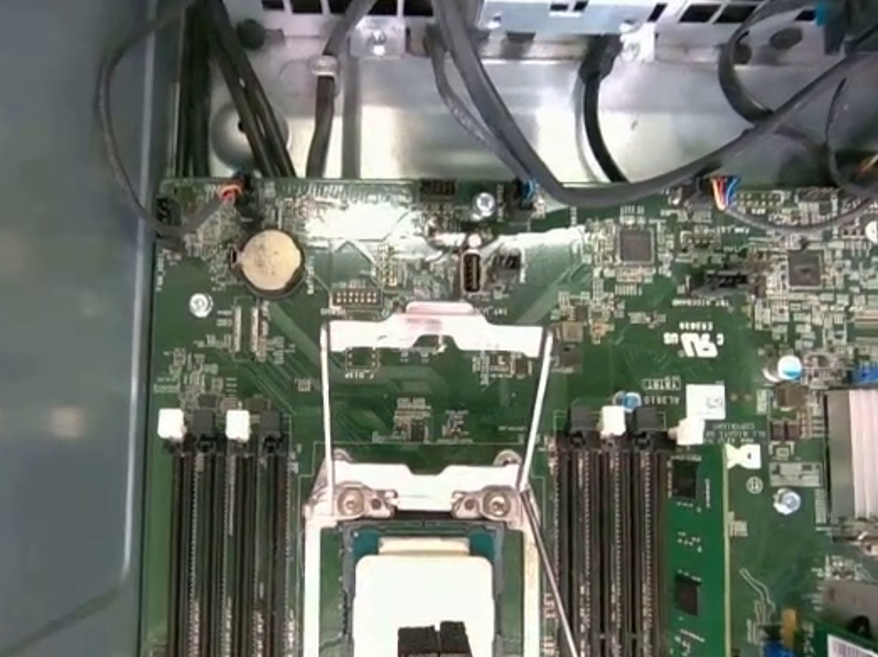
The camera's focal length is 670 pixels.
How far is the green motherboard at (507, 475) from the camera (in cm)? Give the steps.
Physical size ≈ 22.5 cm
Endpoints: (147, 466), (831, 484)
Size in the image = sqrt((831 - 147)^2 + (484 - 466)^2) = 684 px
Depth = focal length * physical size / size in the image = 670 * 22.5 / 684 = 22.0 cm
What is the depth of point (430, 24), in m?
0.239
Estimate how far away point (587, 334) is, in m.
0.224
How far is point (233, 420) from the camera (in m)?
0.201
